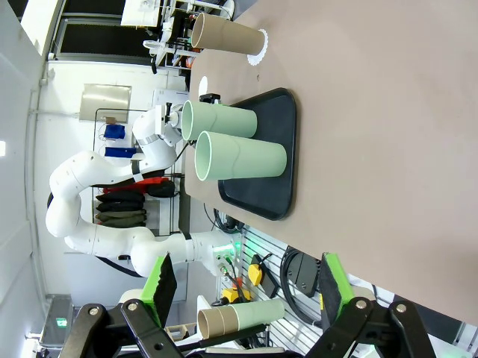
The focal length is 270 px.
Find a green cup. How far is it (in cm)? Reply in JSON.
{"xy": [225, 156], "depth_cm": 44.2}
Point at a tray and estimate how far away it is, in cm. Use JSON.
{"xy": [266, 197], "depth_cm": 57.4}
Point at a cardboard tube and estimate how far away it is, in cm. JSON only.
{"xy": [214, 33], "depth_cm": 51.1}
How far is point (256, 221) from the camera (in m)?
0.61
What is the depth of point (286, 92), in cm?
49.4
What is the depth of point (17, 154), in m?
2.71
